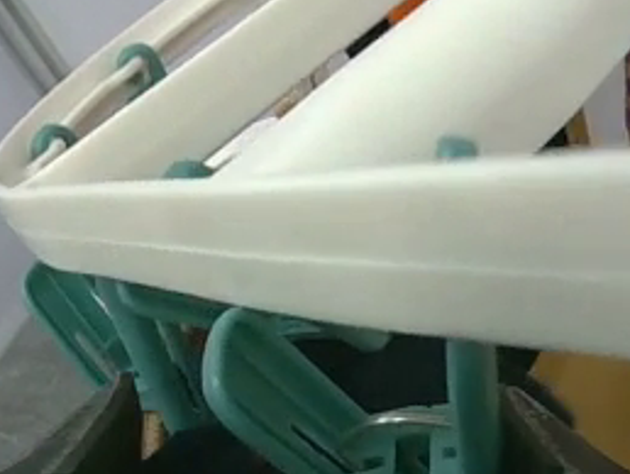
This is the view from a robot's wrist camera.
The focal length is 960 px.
**In this picture, how far from the camera is the spot at pixel (91, 213)?
A) 204 mm B) 139 mm**
B

**What's the z-distance of the spot at pixel (401, 216) from the camera?
A) 56 mm B) 95 mm**
B

**Report the depth value at the spot at pixel (609, 416).
A) 332 mm B) 595 mm**
B

